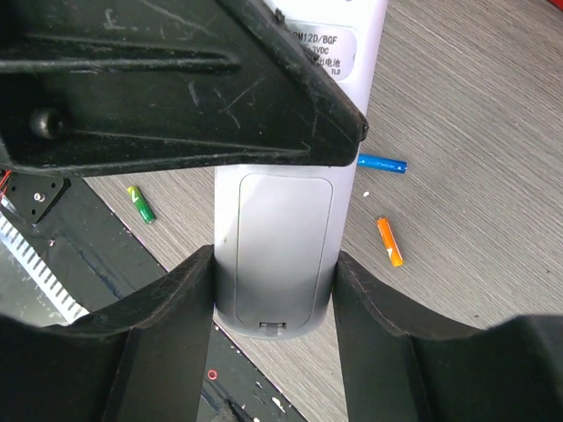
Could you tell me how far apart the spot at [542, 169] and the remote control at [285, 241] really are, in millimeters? Just about 273 millimeters.
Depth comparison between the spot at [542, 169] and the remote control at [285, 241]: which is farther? The spot at [542, 169].
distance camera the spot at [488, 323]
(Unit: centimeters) I'd estimate 29.0 centimeters.
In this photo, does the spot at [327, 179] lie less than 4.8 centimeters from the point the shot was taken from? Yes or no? No
